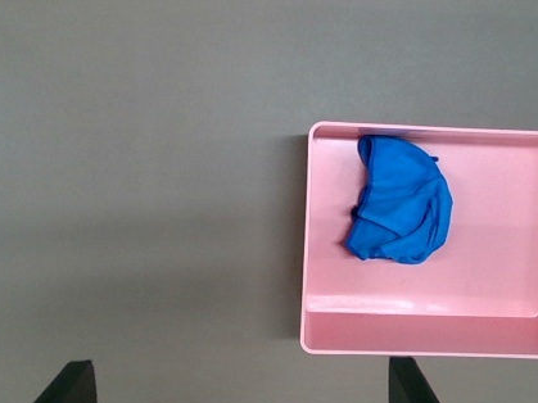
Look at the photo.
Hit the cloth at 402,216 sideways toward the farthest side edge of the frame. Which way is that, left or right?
left
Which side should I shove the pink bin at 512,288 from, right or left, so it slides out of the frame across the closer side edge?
left
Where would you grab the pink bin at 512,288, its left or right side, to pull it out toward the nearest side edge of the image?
right
